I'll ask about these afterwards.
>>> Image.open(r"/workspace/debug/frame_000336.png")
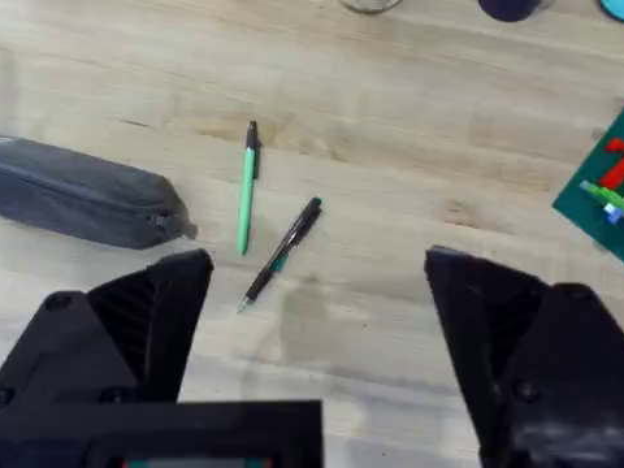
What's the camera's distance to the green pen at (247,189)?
Roughly 508 millimetres
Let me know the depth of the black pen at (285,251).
Roughly 502 millimetres
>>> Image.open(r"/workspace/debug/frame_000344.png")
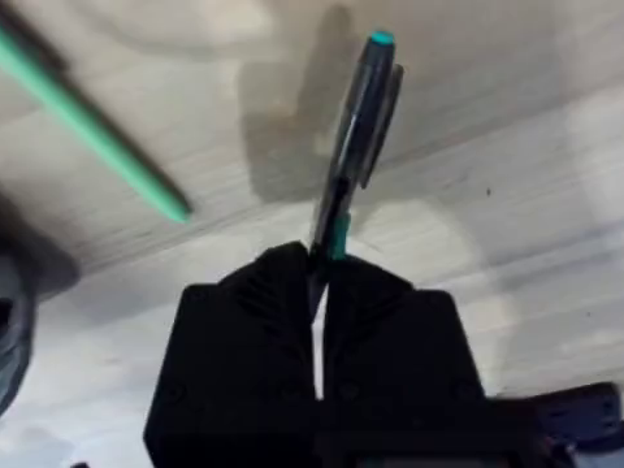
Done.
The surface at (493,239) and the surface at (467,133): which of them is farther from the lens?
The surface at (493,239)
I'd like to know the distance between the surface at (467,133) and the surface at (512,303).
Roughly 131 millimetres
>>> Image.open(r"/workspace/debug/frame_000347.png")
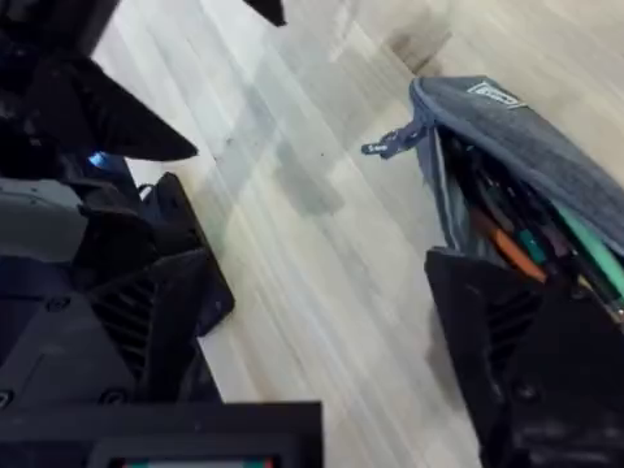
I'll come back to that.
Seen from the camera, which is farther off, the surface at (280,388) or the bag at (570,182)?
The surface at (280,388)
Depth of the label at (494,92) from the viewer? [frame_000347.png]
Roughly 336 millimetres
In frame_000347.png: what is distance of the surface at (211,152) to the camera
Roughly 562 millimetres
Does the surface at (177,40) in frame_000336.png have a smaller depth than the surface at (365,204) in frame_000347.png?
No
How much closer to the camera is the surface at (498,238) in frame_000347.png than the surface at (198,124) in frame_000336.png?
190 millimetres
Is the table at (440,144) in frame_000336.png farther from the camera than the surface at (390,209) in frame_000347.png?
Yes
